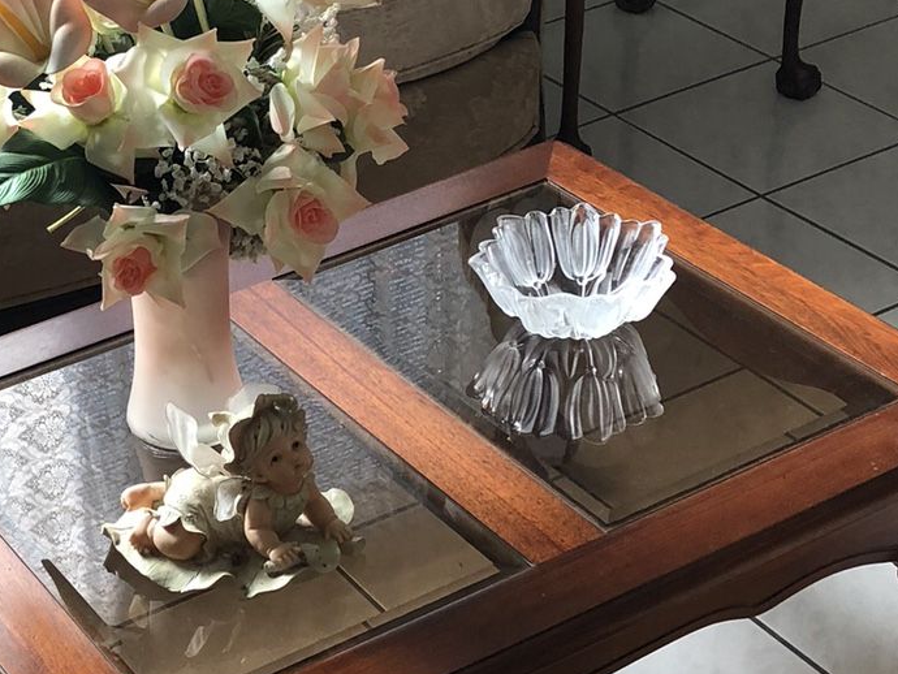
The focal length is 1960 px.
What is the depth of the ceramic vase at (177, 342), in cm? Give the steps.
Edge pixels: (220, 237), (160, 448)
Real size ≈ 17.8 cm
Apparent size = √((220 − 160)² + (448 − 237)²) = 219 px
Distance = focal length × real size / apparent size = 1960 × 17.8 / 219 = 159.3 cm
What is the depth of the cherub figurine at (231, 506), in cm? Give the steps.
Edge pixels: (106, 529), (353, 529)
Real size ≈ 18.4 cm
Apparent size = 353 − 106 = 247 px
Distance = focal length × real size / apparent size = 1960 × 18.4 / 247 = 146.0 cm
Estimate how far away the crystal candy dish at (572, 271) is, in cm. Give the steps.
Edge pixels: (469, 266), (673, 266)
Real size ≈ 18.4 cm
Apparent size = 673 − 469 = 204 px
Distance = focal length × real size / apparent size = 1960 × 18.4 / 204 = 176.8 cm
